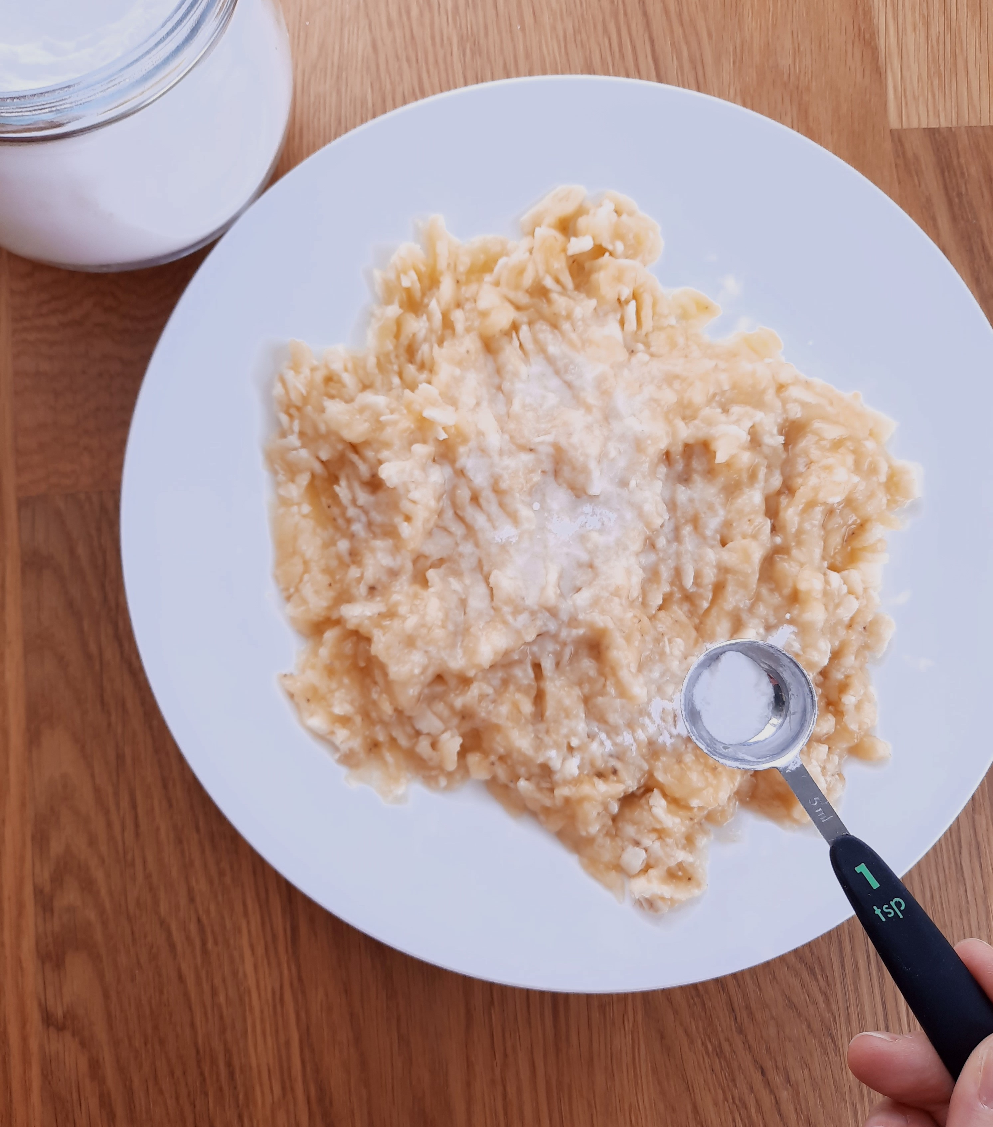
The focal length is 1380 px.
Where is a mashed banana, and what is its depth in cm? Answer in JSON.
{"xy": [574, 537], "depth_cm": 35.3}
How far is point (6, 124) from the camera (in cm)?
29.9
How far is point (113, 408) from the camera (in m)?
0.38
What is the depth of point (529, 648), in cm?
35.5
